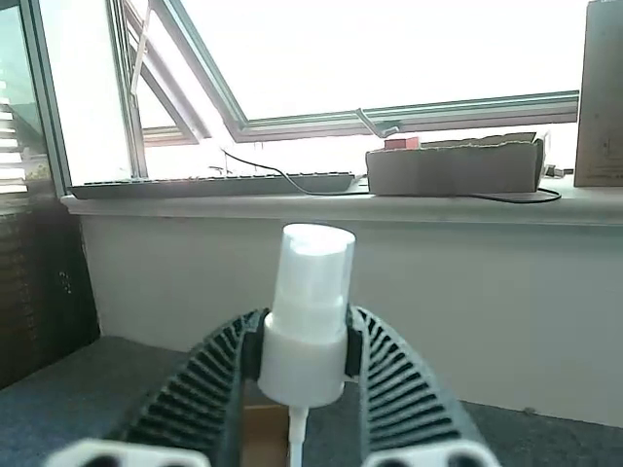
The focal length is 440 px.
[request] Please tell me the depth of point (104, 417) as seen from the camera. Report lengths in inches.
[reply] about 22.8 in
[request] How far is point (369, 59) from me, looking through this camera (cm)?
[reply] about 109.9 cm
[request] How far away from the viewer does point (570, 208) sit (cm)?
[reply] about 43.0 cm
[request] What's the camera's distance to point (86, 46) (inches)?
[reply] about 30.6 in
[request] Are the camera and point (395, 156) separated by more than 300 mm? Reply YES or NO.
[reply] YES
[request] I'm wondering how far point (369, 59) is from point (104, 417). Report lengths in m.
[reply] about 0.944 m
